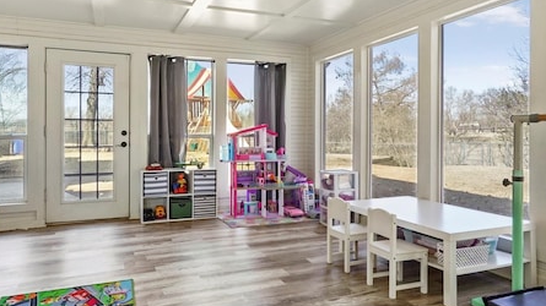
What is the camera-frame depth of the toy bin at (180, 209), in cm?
498.8
